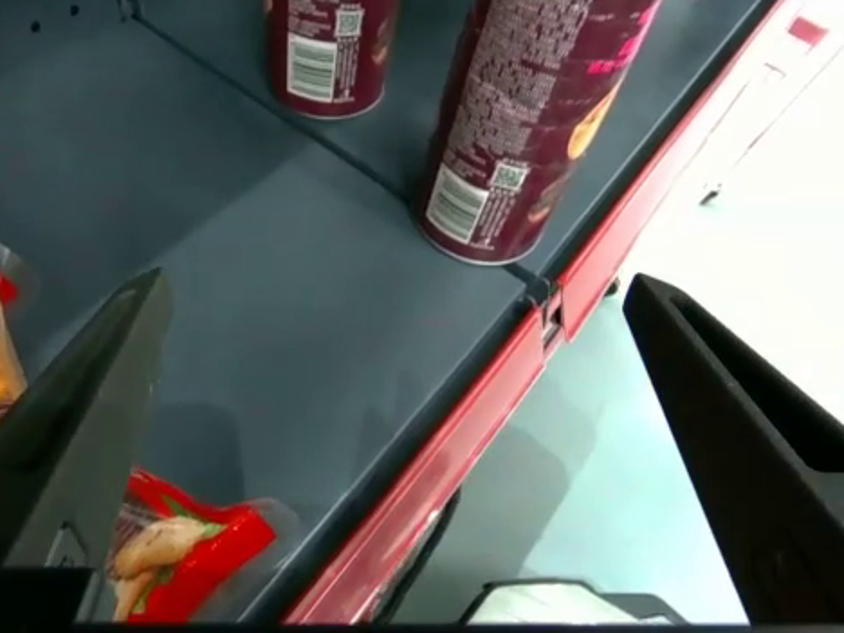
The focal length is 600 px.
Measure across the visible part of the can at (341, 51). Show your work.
Physical span: about 6.2 cm
Opposite edges: (267, 51), (390, 51)
Span in pixels = 390 - 267 = 123 px
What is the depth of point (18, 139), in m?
0.298
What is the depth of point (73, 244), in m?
0.267
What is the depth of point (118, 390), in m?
0.094
